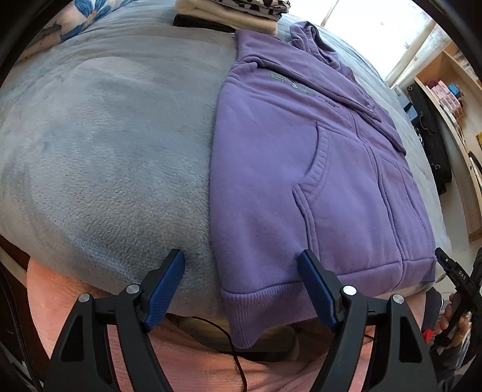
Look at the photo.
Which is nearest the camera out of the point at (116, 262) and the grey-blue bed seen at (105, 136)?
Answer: The point at (116, 262) is nearer the lens.
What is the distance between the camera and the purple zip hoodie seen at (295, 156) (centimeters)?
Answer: Around 16.6 centimeters.
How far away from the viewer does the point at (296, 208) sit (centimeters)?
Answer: Close to 14.1 centimeters.
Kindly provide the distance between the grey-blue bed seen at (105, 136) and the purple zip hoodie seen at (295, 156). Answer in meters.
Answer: About 0.181 meters.
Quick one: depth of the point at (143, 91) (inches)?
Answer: About 6.3 inches from the camera.
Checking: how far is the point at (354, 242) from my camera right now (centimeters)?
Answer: Looks like 14.6 centimeters.
